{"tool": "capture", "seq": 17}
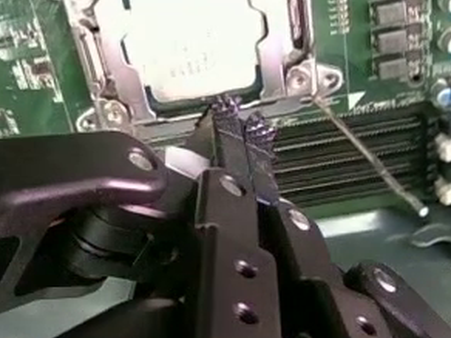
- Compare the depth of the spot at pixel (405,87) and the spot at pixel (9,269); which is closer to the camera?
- The spot at pixel (9,269)
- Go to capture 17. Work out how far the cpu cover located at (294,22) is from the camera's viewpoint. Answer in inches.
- About 9in
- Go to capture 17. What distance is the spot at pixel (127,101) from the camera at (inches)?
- About 9in
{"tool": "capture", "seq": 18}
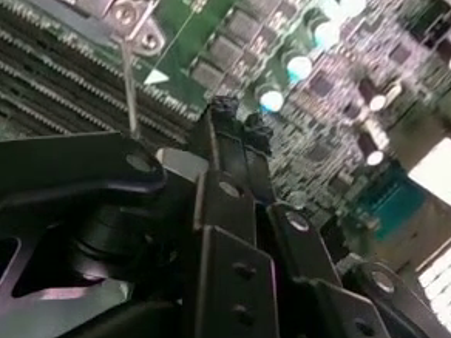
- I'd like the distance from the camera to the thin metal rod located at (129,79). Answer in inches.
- About 8in
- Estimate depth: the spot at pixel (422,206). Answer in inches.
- About 9in
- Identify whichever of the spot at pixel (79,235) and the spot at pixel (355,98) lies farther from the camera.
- The spot at pixel (355,98)
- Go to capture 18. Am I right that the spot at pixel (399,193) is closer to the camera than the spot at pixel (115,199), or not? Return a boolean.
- False
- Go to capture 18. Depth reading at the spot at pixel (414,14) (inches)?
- About 8in
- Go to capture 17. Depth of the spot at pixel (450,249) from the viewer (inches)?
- About 10in
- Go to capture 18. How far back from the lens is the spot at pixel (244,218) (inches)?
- About 4in
